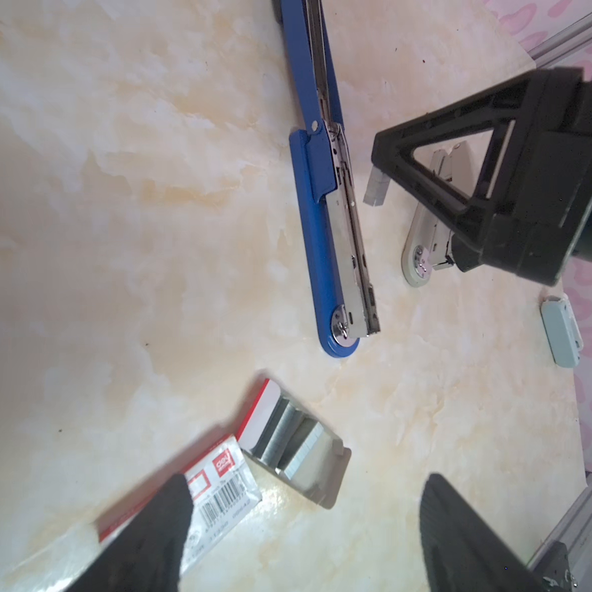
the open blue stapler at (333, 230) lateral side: right
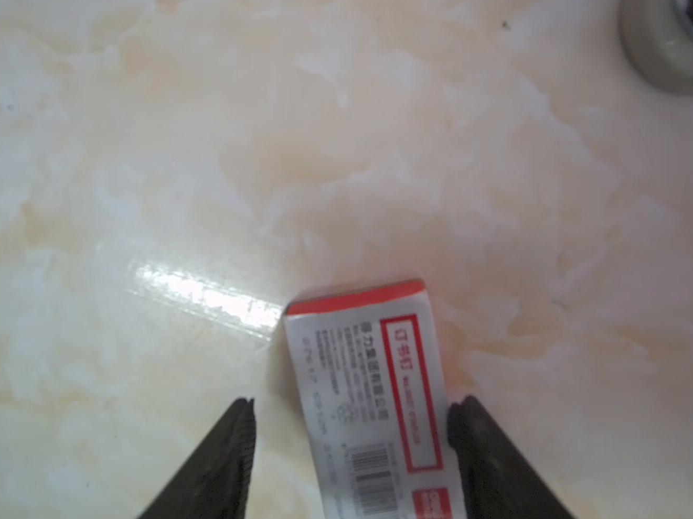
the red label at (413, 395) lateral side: right
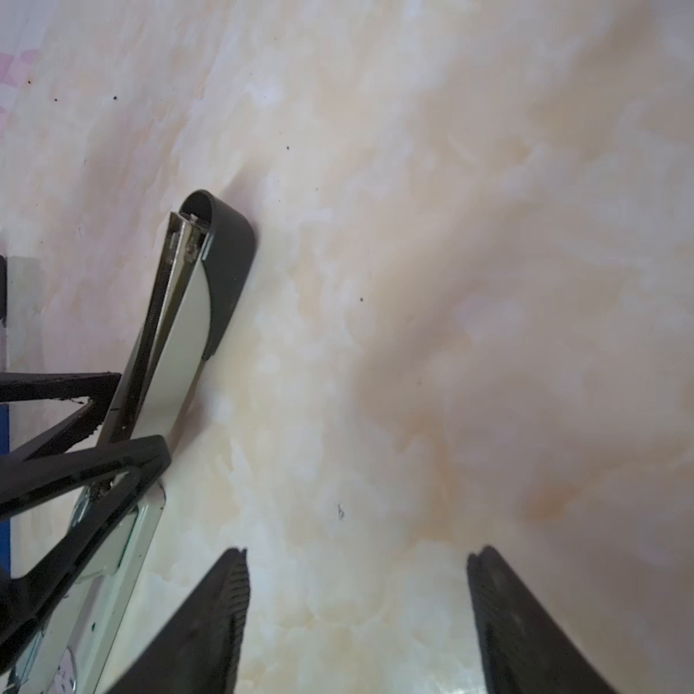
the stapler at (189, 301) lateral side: left
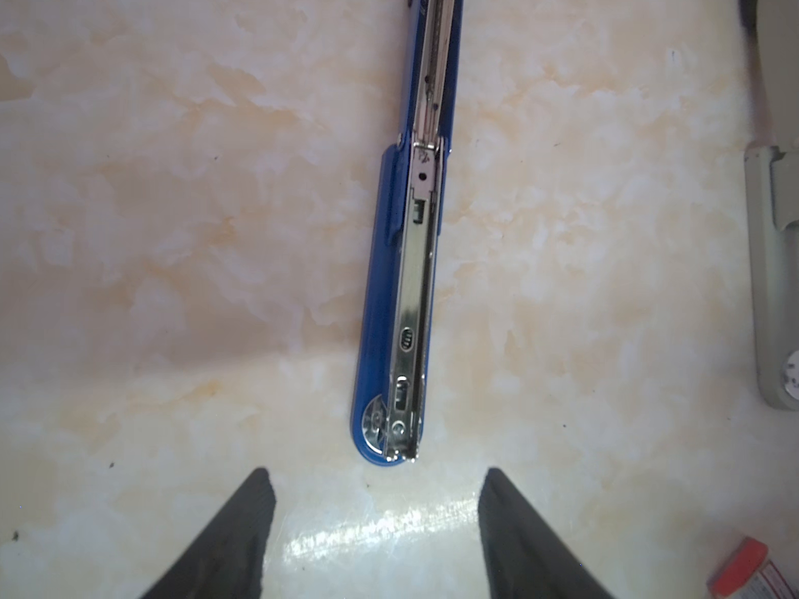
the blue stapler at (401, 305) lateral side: right
